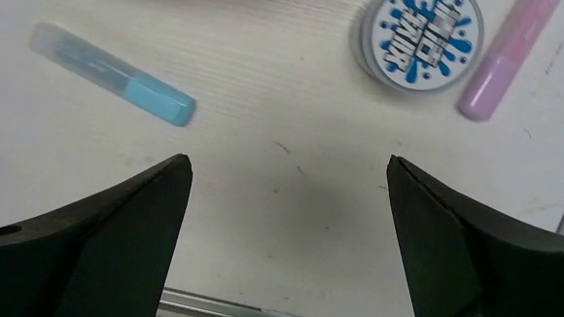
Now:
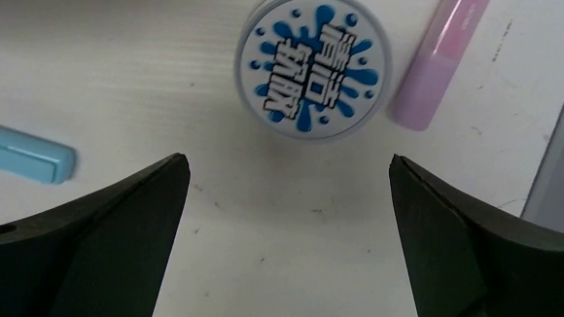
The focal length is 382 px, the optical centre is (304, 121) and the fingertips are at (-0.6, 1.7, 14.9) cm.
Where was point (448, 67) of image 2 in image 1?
[511, 69]
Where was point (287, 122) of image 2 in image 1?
[399, 73]
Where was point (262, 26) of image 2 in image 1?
out of view
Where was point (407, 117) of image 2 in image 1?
[472, 108]
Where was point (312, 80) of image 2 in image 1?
[423, 42]
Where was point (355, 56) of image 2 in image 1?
[457, 28]
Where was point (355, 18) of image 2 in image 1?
[461, 0]
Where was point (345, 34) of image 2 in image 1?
[452, 11]
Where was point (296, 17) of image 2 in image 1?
out of view
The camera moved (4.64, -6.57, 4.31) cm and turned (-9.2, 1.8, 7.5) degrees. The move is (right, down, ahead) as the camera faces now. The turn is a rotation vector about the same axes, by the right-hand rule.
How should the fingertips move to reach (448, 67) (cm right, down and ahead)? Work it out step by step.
Match in image 1: (511, 69)
Lens distortion: small
Corrected for the turn = (511, 69) rotated by (9.2, -1.8, -7.5) degrees = (491, -21)
Parallax in y = -21 − 67 = -88 px
Pixels from centre = -21 − 121 = -142 px
Depth = (focal length × move down − pixels from centre × move ahead) ÷ parallax = (382 × (-6.57) − (-142) × 4.31) ÷ (-88) = (-2509.74 − (-612.02)) ÷ (-88) = -1897.72 ÷ (-88) = 21.6 cm
Right of the camera = (x − centre x) × depth ÷ focal length = (448 − 304) × 21.6 ÷ 382 = 8.1 cm
Down from the camera = (y − centre y) × depth ÷ focal length = (67 − 121) × 21.6 ÷ 382 = -3.1 cm
From the fingertips = (right, down, depth) − fingertips = (8.1, -3.1, 21.6) − (-0.6, 1.7, 14.9) = (8.7, -4.8, 6.7) cm
Would closing now pinch that exact spot? no
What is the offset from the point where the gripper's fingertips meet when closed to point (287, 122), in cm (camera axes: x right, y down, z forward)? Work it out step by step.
Match in image 1: (399, 73)
Lens distortion: small
Corrected for the turn = (399, 73) rotated by (9.2, -1.8, -7.5) degrees = (378, -2)
Parallax in y = -2 − 122 = -124 px
Pixels from centre = -2 − 121 = -123 px
Depth = (focal length × move down − pixels from centre × move ahead) ÷ parallax = (382 × (-6.57) − (-123) × 4.31) ÷ (-124) = (-2509.74 − (-530.13)) ÷ (-124) = -1979.61 ÷ (-124) = 16.0 cm
Right of the camera = (x − centre x) × depth ÷ focal length = (287 − 304) × 16.0 ÷ 382 = -0.7 cm
Down from the camera = (y − centre y) × depth ÷ focal length = (122 − 121) × 16.0 ÷ 382 = 0.0 cm
From the fingertips = (right, down, depth) − fingertips = (-0.7, 0.0, 16.0) − (-0.6, 1.7, 14.9) = (-0.1, -1.7, 1.1) cm
Would closing now pinch that exact spot? no
